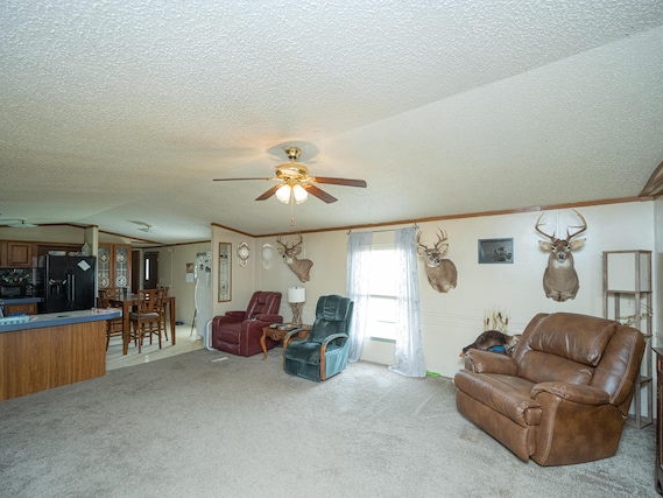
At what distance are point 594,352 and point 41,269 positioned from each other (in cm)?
955

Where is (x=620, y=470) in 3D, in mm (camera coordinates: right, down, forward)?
(2176, 1670, 2448)

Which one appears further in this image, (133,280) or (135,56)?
(133,280)

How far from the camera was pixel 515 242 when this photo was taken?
4.07 m

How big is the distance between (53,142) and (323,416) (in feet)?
10.7

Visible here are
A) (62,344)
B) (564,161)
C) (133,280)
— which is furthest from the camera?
(133,280)

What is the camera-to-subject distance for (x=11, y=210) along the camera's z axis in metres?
4.63

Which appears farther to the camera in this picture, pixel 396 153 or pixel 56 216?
pixel 56 216

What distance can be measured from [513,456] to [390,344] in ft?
8.30

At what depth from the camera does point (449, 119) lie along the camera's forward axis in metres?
2.30

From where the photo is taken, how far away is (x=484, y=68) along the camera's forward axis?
163 centimetres

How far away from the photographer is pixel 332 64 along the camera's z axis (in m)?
1.51

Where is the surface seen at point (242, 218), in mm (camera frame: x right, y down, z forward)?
(-1606, -546, 5725)

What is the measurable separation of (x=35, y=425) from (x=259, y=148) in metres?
3.40

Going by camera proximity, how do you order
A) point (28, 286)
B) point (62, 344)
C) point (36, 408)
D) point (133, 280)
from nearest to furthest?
1. point (36, 408)
2. point (62, 344)
3. point (28, 286)
4. point (133, 280)

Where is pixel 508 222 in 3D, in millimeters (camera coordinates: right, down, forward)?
(2258, -341, 4119)

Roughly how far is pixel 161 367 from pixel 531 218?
220 inches

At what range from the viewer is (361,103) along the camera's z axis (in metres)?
1.95

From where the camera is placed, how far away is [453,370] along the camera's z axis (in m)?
4.44

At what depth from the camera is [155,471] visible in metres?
2.35

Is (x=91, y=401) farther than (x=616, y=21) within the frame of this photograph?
Yes

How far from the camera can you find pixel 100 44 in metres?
1.22

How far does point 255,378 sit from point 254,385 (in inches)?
10.8
